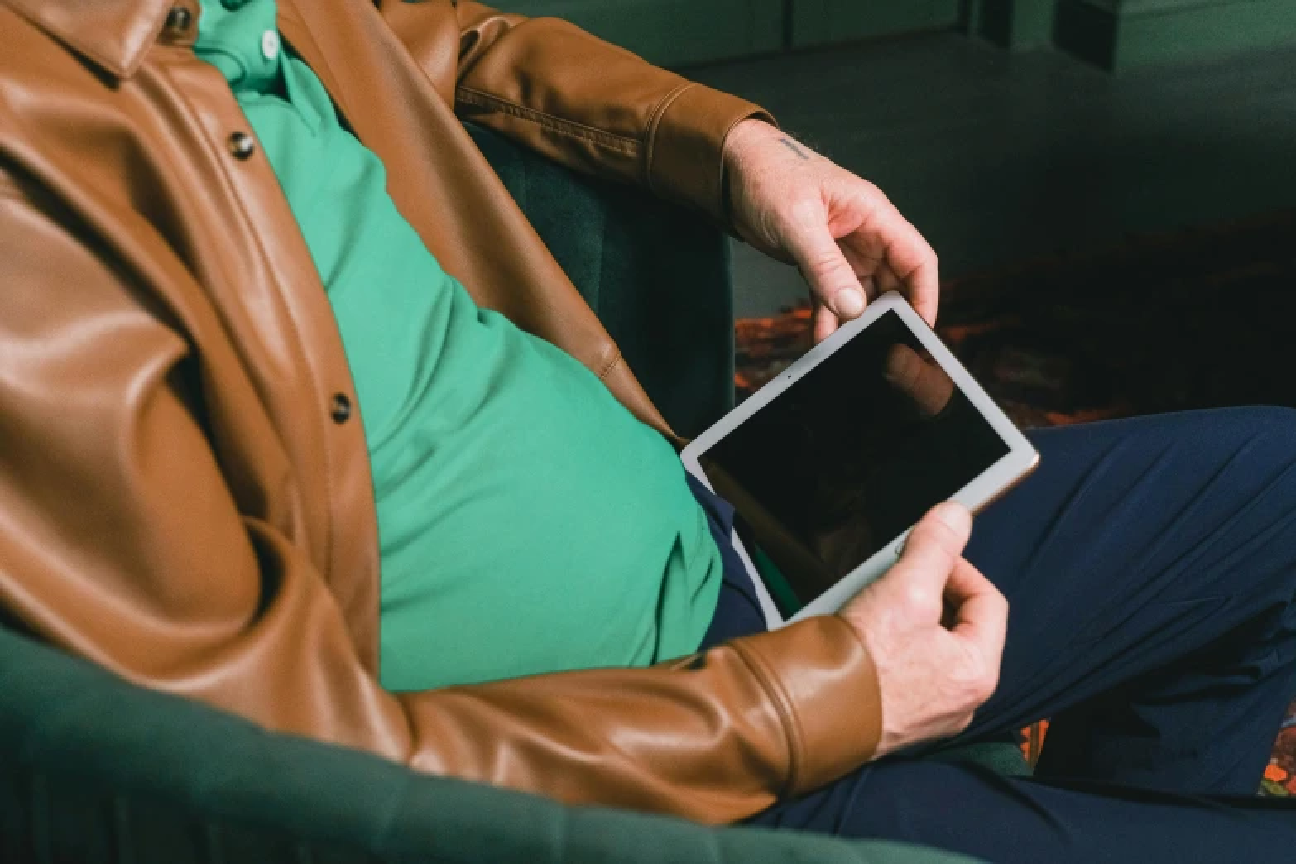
depth from camera for pixel <581, 533>
A rough figure will do. Tell me briefly. Maybe 117cm.
What's the distance between the tablet at pixel <853, 457> and pixel <379, 312>? A rough figure will do. Tell me briefly. Around 33cm, point to point.
Compared with pixel <1071, 530>, is pixel <308, 403> closer to the camera? (yes/no) yes
How far does the camera sit from the tablet at pixel <853, 457>? A rough figure will do. Tell me briefly. Looks like 128cm.
Camera distance of pixel <379, 312>? A rough figure will do. Tell me briefly. It's roughly 115cm from the lens.
